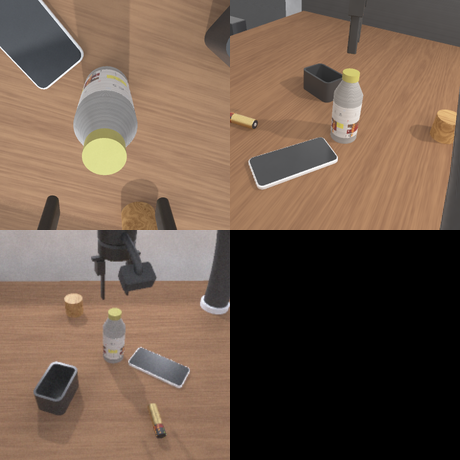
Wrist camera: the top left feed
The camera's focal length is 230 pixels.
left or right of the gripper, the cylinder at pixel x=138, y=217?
The cylinder at pixel x=138, y=217 lies to the gripper's right.
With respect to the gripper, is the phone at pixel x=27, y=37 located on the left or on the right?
The side of the gripper that the phone at pixel x=27, y=37 is on is the left.
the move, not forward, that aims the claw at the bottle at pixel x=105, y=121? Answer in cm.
To aim the arm at the bottle at pixel x=105, y=121, jog it 0.2 cm left and 1.4 cm up.
